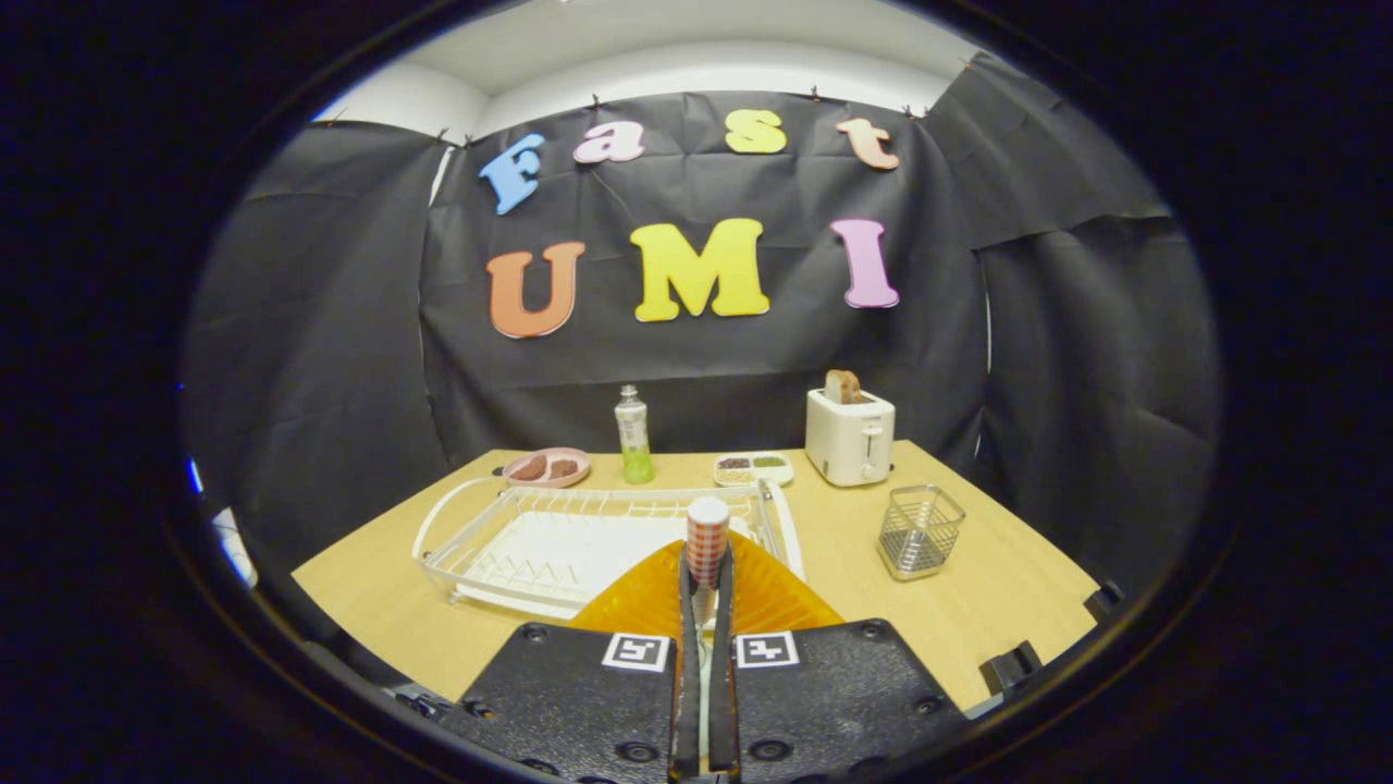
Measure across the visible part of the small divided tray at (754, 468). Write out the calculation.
Actual size ≈ 16.4 cm
Edge pixels: (713, 469), (793, 469)
Apparent size = 793 - 713 = 80 px
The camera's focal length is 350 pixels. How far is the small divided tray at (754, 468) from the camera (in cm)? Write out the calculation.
Depth = focal length * actual size / apparent size = 350 * 16.4 / 80 = 71.7 cm
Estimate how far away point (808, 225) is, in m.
0.823
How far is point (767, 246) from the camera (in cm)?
83.8
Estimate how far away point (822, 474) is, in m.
0.661
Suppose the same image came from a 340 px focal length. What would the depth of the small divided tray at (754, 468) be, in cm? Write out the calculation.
Depth = focal length * actual size / apparent size = 340 * 16.4 / 80 = 69.7 cm
